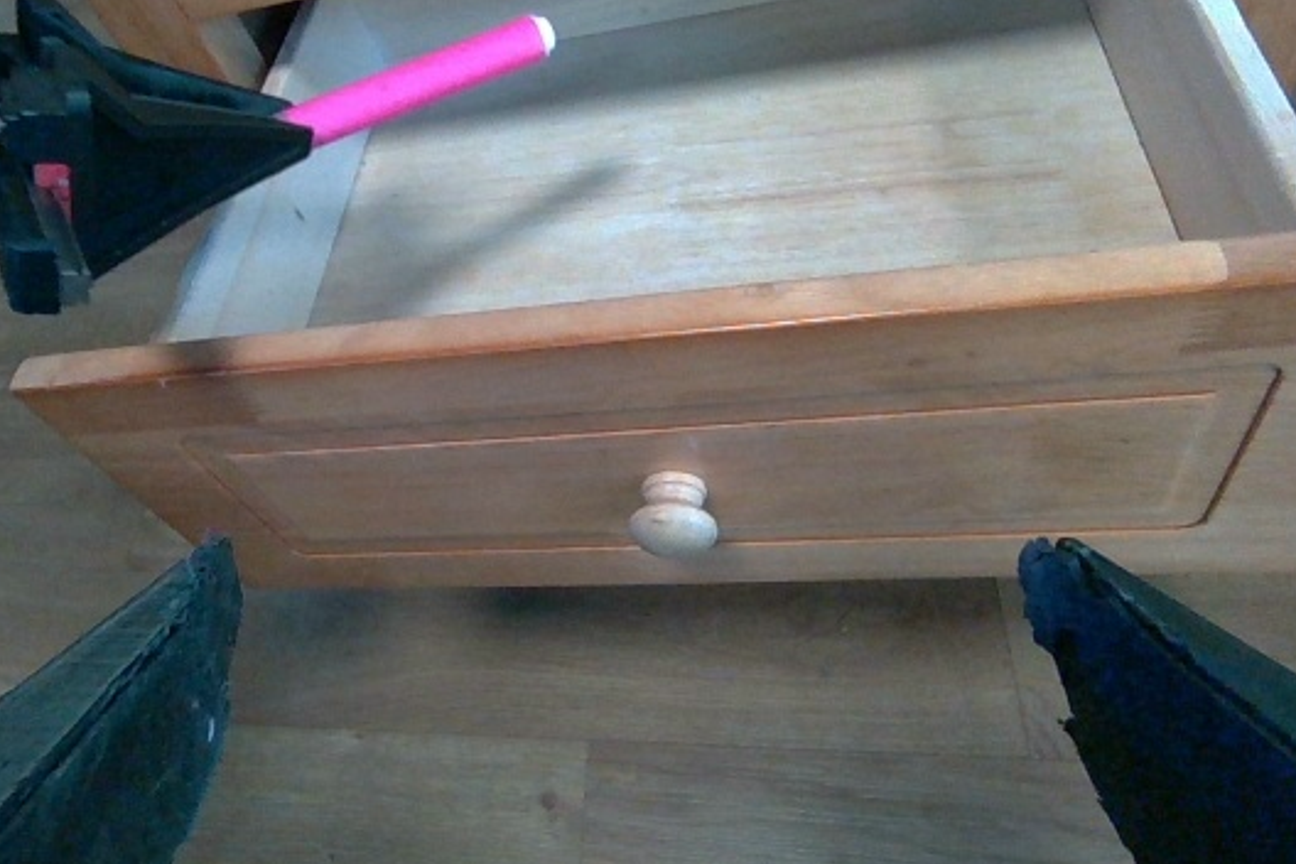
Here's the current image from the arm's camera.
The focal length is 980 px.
Tell me how wide the round knob is.
Answer: 2.0 cm
How far off is the round knob from whoever took this picture?
a: 17.4 cm b: 26.7 cm c: 41.1 cm
Answer: b
Let me know the depth of the pink marker at <460, 67>.
a: 20.2 cm b: 32.3 cm
Answer: b
